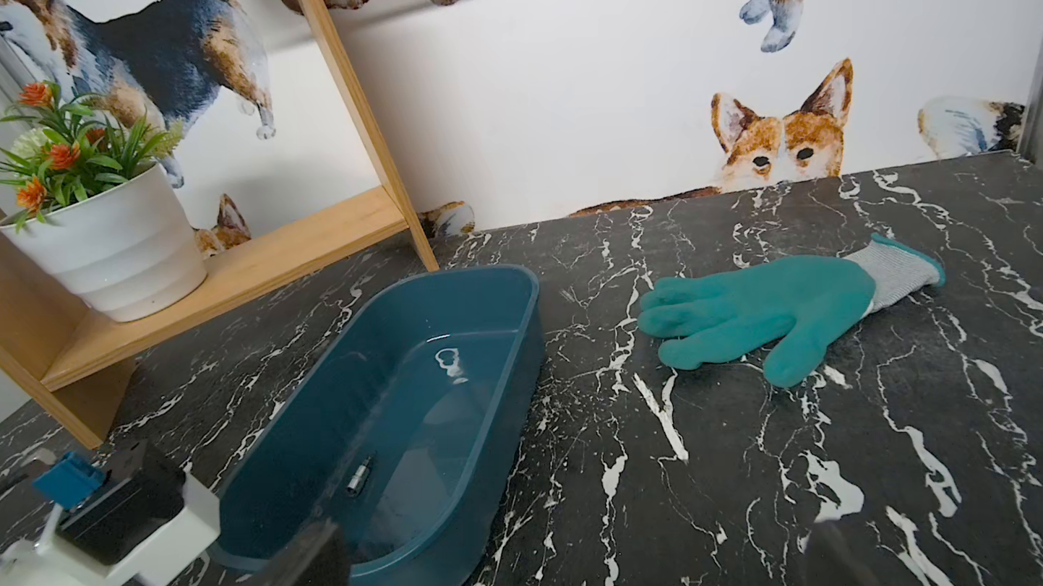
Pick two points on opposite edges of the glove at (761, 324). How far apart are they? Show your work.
Real size ≈ 18.9 cm
Opposite edges: (659, 346), (907, 294)
Size in pixels = √((907 - 659)² + (346 - 294)²) = 253 px
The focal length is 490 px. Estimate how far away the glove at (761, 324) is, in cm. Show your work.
Distance = focal length · real size / size in pixels = 490 · 18.9 / 253 = 36.6 cm
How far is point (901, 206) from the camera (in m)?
0.47
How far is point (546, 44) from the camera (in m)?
0.55
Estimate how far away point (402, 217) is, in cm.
56.3
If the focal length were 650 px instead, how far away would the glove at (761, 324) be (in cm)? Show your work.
Distance = focal length · real size / size in pixels = 650 · 18.9 / 253 = 48.6 cm
